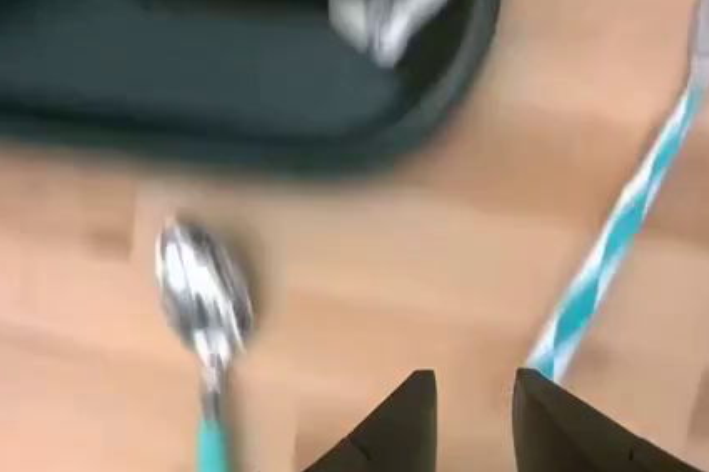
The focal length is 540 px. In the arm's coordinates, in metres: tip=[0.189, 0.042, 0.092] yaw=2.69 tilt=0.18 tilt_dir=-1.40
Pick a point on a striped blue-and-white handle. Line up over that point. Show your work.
Striped blue-and-white handle: at (621, 227)
Going straight down, the gripper lands at: (477, 283)
Offset right in the image ≈ 0.054 m
Offset up in the image ≈ 0.023 m
Image right, in the arm's axes = (cos(yaw), sin(yaw)) = (cos(2.69), sin(2.69)) = (-0.900, 0.436)
Image up, in the arm's axes = (-sin(yaw), cos(yaw)) = (-0.436, -0.900)
Move = offset right × image right + offset up × image up = 0.054 × (-0.900, 0.436) + 0.023 × (-0.436, -0.900) = (-0.059, 0.003) m
Target = tip + move = (0.189, 0.042) + (-0.059, 0.003) = (0.130, 0.045) m
Length of the move = √((-0.059)² + 0.003²) = 0.059 m
Lined up already (within 0.02 m)? 0.059 ≥ 0.02, so no
